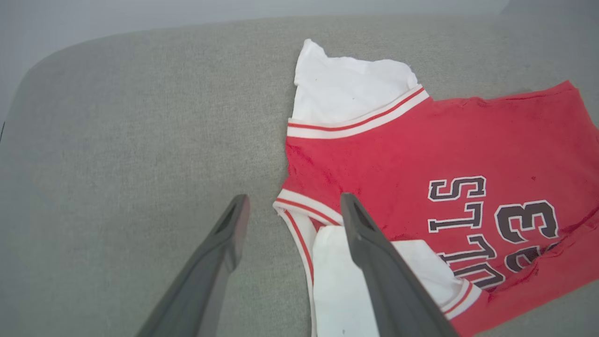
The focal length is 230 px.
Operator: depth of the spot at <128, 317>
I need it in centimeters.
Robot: 19.3 centimeters
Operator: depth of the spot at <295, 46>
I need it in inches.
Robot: 11.7 inches
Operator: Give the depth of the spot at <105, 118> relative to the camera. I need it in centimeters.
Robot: 24.8 centimeters
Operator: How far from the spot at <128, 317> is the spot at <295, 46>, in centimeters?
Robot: 34.4 centimeters
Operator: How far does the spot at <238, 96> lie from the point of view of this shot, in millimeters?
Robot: 261 millimeters
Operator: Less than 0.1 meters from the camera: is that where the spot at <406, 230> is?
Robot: No
